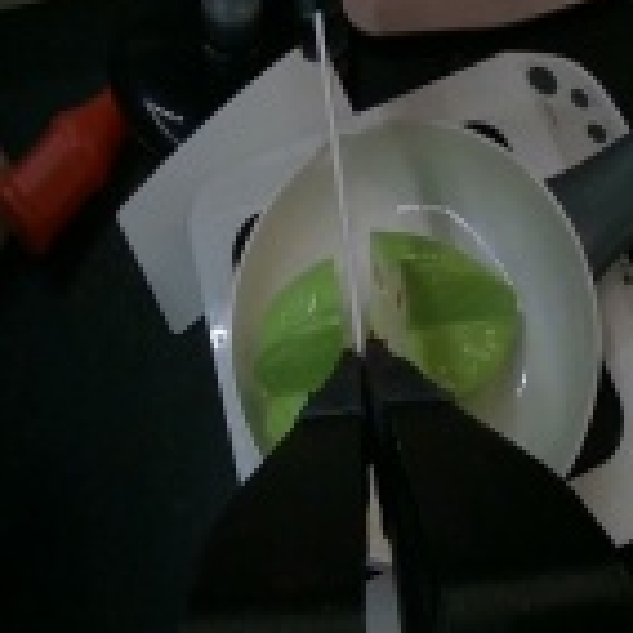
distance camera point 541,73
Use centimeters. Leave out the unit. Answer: 31.4
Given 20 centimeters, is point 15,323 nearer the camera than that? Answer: Nope
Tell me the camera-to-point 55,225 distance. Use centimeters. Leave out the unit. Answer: 31.2
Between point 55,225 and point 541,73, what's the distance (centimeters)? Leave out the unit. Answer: 22.4
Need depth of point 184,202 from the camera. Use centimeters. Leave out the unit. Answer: 30.7
